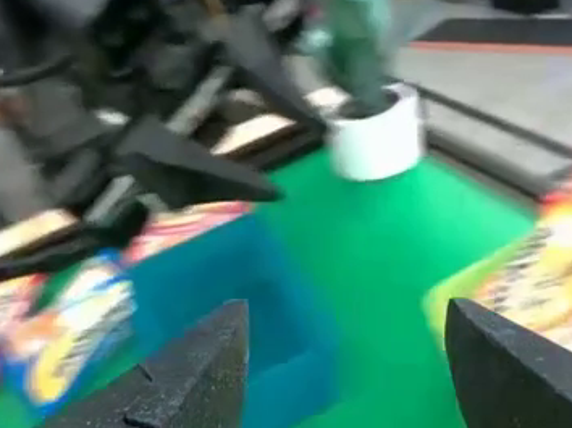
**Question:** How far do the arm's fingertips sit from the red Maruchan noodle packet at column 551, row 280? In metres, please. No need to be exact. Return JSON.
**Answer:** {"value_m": 0.27}

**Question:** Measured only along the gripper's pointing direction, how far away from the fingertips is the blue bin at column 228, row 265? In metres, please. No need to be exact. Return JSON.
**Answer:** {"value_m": 0.36}

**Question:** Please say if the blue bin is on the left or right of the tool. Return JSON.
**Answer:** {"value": "left"}

